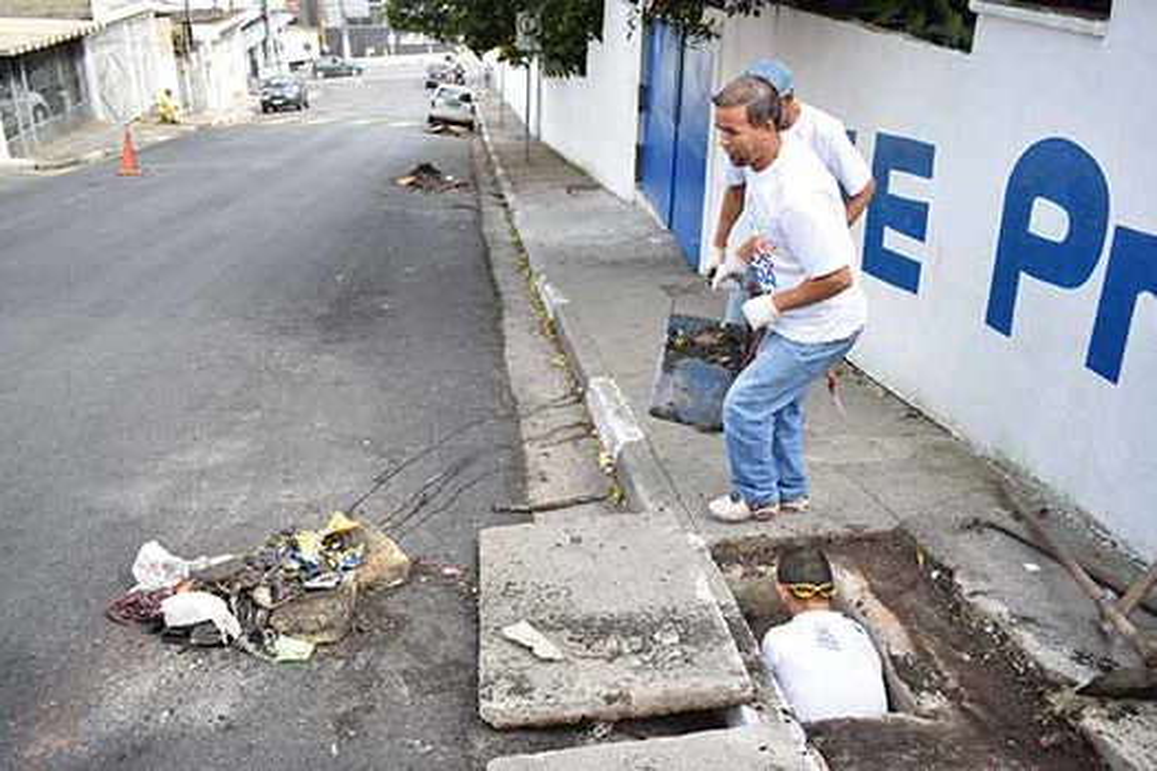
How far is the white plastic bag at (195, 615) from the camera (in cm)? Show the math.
Edge pixels: (159, 609), (241, 627)
Real span ≈ 31.9 cm
Span in pixels = sqrt((241 - 159)^2 + (627 - 609)^2) = 84 px
Focal length ≈ 1010 px
Depth = focal length * real span / span in pixels = 1010 * 31.9 / 84 = 383.6 cm
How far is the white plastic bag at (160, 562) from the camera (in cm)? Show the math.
Edge pixels: (130, 570), (189, 570)
Real span ≈ 24.5 cm
Span in pixels = 189 - 130 = 59 px
Depth = focal length * real span / span in pixels = 1010 * 24.5 / 59 = 419.4 cm
